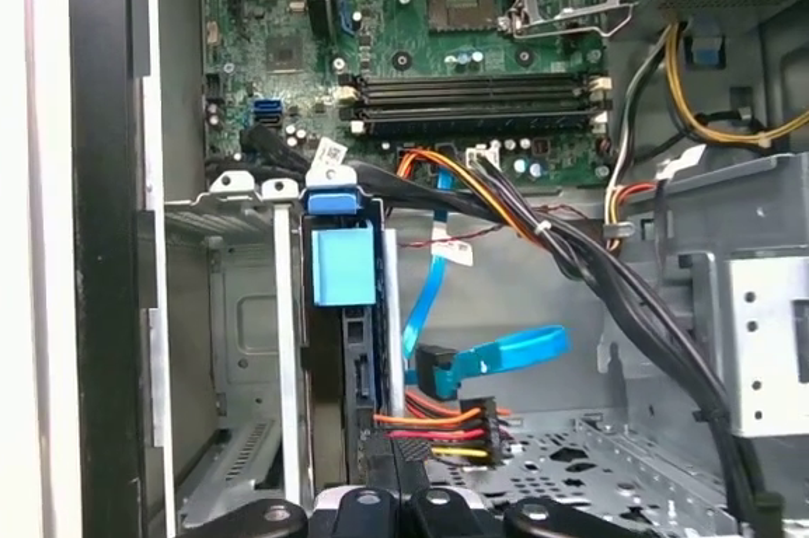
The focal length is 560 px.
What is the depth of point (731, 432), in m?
0.191
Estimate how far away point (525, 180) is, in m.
0.337
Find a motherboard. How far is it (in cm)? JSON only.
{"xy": [355, 23], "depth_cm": 33.2}
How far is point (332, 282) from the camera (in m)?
0.191
